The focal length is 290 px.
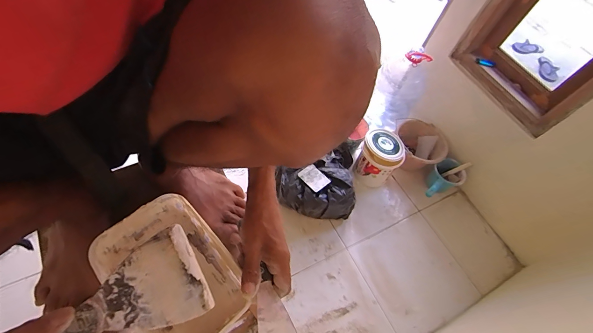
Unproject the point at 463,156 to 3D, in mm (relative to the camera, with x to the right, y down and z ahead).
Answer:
(759, -44, 1360)

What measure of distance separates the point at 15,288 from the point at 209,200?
3.463 ft

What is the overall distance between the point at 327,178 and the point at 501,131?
2.323ft

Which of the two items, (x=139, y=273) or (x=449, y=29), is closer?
(x=139, y=273)

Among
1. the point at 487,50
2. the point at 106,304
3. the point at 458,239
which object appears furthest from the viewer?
the point at 458,239

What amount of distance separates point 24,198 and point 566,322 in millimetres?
1486

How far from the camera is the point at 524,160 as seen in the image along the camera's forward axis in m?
1.16

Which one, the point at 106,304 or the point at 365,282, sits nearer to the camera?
the point at 106,304

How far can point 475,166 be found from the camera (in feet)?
4.31

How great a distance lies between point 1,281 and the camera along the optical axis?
38.89 inches

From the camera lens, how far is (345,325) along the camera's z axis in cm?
107.5

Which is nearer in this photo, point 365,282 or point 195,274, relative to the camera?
point 195,274

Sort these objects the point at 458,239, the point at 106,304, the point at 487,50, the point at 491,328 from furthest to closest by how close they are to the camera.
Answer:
the point at 458,239, the point at 487,50, the point at 491,328, the point at 106,304

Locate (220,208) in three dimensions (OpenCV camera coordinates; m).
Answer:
(-0.126, 0.070, 0.477)

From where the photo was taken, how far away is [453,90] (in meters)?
1.30

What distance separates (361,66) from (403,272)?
1.23 meters

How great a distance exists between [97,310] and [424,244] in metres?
1.26

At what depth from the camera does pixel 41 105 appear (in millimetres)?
216

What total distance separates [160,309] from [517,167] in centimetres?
136.7

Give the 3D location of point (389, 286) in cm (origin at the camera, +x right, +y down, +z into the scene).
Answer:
(36.4, 47.2, 116.7)

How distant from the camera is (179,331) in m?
0.40

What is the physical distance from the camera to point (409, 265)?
1.23 metres

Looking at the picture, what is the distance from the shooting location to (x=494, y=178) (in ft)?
4.17
